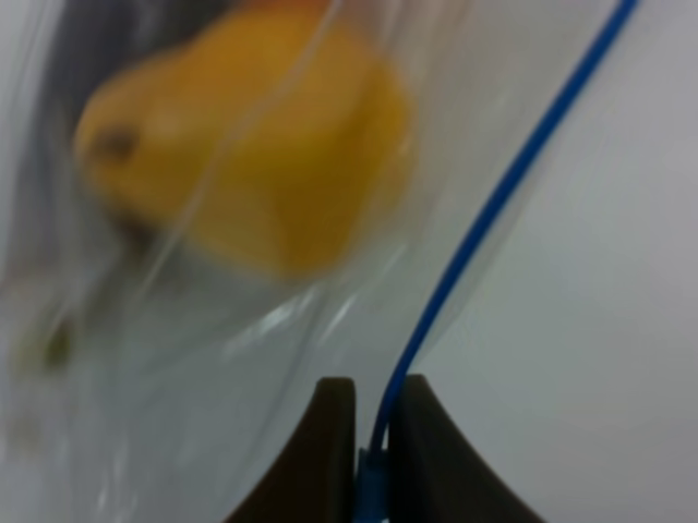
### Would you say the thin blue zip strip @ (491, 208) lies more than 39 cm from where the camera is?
No

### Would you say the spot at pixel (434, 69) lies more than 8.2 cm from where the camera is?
Yes

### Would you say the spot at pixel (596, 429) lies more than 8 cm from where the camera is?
Yes

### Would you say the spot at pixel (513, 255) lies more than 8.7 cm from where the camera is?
Yes

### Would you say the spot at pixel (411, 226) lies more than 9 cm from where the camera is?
Yes

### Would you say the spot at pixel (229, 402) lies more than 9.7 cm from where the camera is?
Yes

